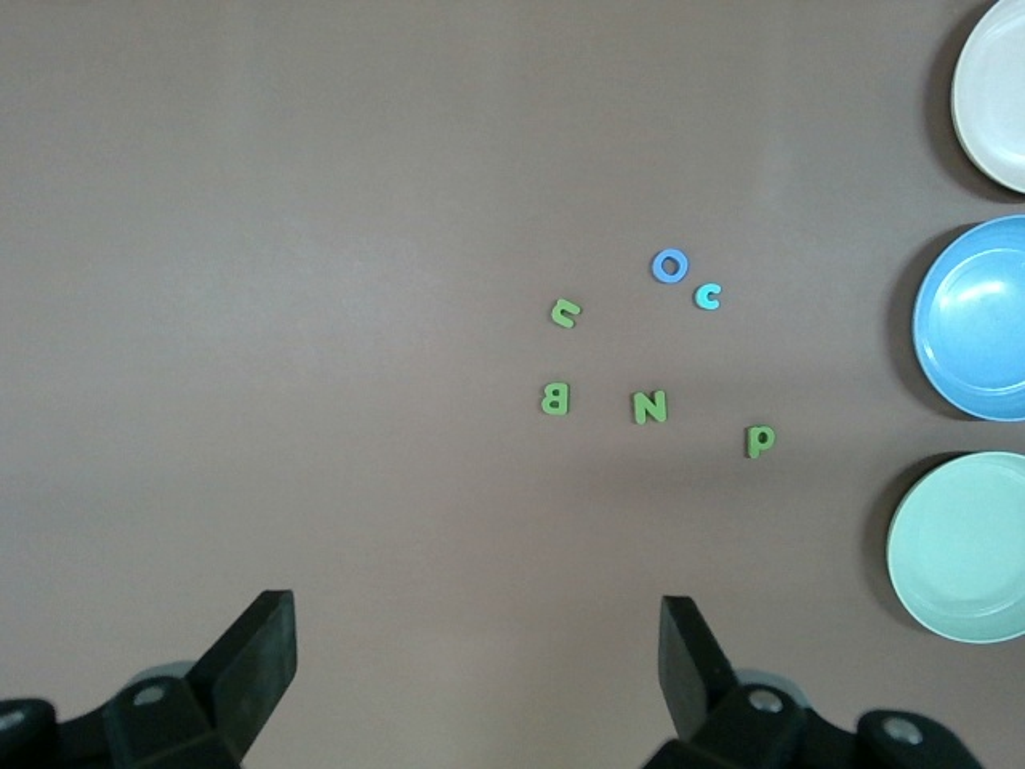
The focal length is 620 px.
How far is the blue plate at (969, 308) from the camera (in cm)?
60.6
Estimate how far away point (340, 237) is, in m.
0.610
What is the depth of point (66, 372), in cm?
62.1
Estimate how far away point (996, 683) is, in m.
0.658
